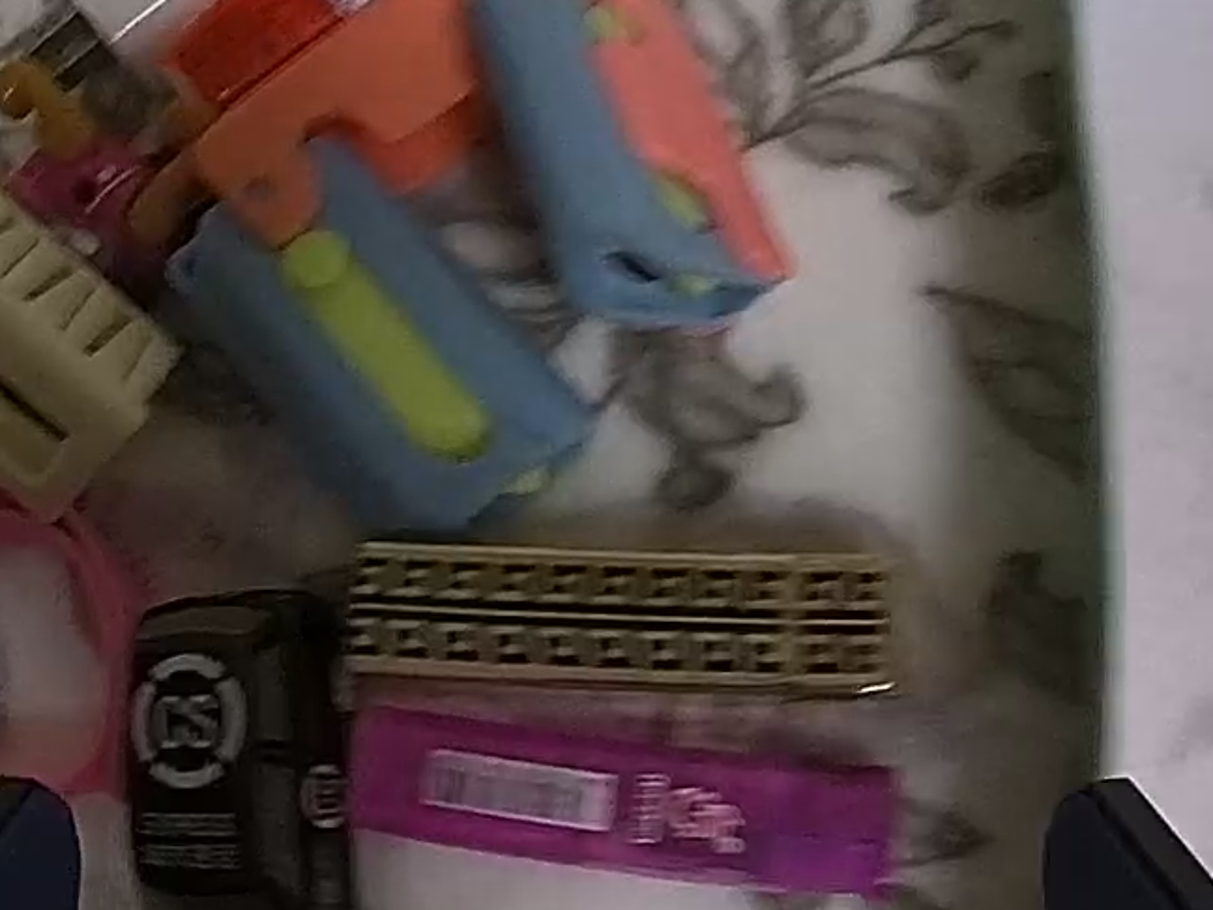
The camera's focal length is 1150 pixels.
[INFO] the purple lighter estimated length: 0.078 m.
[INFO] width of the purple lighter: 0.019 m.
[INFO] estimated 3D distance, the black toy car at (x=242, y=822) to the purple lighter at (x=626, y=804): 0.053 m.
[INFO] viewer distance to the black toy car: 0.144 m.
